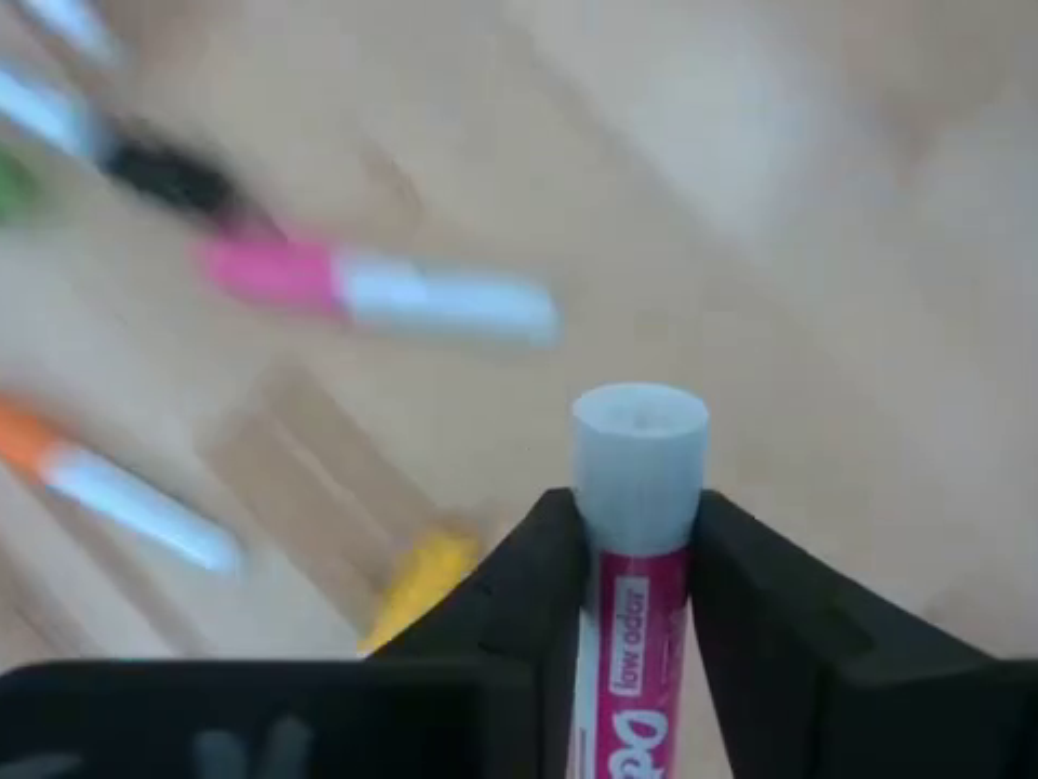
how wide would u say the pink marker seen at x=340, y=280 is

1.8 cm

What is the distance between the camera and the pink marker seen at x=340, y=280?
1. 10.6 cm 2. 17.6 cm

2

